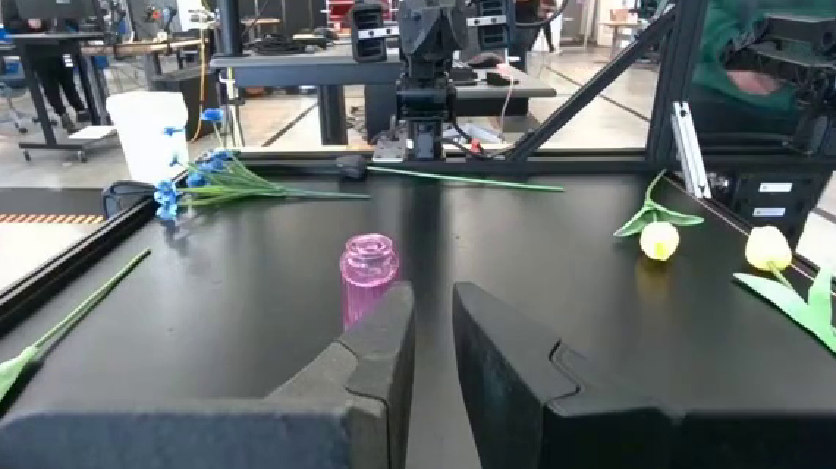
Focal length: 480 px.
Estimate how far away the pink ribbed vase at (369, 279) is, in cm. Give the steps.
Physical size ≈ 4.4 cm
Endpoints: (342, 281), (397, 278)
Size in pixels = sqrt((397 - 342)^2 + (281 - 278)^2) = 55 px
Depth = focal length * physical size / size in pixels = 480 * 4.4 / 55 = 38.4 cm
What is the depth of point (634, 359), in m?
0.35
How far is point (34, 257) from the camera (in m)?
2.36
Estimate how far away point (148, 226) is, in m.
0.59
